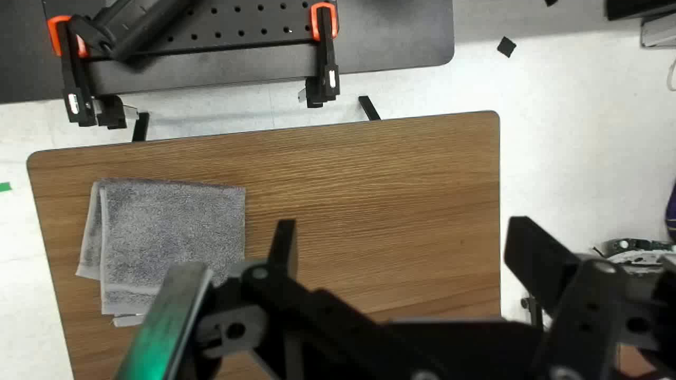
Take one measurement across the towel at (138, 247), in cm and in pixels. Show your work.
Physical size ~ 19.0 cm
Opposite edges: (82, 243), (243, 255)
Size in pixels = sqrt((243 - 82)**2 + (255 - 243)**2) = 161 px
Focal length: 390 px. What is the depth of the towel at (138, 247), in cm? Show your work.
Distance = focal length * physical size / size in pixels = 390 * 19.0 / 161 = 46.0 cm
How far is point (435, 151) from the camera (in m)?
0.538
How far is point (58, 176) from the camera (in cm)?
45.4
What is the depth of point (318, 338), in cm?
8.4
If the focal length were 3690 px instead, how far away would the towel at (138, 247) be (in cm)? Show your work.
Distance = focal length * physical size / size in pixels = 3690 * 19.0 / 161 = 435.5 cm
